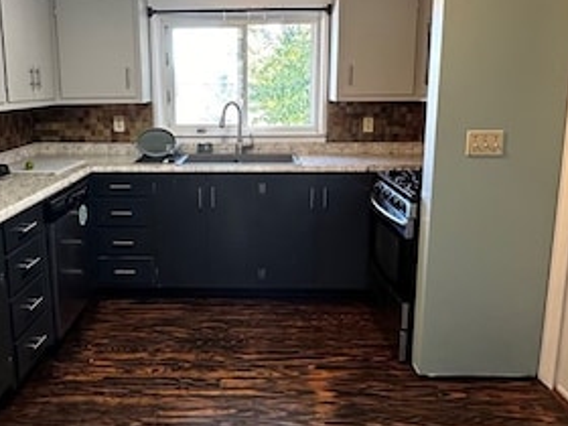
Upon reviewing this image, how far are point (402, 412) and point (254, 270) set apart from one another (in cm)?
137

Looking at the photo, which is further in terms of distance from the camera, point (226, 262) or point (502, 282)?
point (226, 262)

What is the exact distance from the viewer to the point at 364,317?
3.34m

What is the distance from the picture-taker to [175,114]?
3.87 meters

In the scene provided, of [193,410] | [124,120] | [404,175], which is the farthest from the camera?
[124,120]

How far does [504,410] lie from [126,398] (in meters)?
1.67

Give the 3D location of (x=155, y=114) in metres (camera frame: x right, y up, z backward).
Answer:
(-0.98, 0.74, -3.80)

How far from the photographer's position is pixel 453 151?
2.44 meters

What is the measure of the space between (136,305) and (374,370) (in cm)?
157

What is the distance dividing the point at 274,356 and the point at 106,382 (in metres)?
0.87

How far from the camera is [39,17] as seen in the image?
10.4ft

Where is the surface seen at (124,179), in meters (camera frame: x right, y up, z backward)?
(-1.04, 0.22, -3.27)

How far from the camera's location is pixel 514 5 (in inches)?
90.5

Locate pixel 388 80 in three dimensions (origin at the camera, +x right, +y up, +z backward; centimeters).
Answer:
(68, 91, -360)

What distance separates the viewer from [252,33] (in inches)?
149

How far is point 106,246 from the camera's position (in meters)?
3.38

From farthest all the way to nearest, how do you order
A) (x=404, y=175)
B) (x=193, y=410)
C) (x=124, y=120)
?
(x=124, y=120)
(x=404, y=175)
(x=193, y=410)

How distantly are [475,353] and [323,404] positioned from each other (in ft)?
2.60

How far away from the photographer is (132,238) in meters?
3.38

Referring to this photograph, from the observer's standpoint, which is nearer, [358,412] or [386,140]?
[358,412]

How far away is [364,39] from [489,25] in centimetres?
132

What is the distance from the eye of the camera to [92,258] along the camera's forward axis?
3.34 meters

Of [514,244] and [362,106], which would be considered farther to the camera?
[362,106]
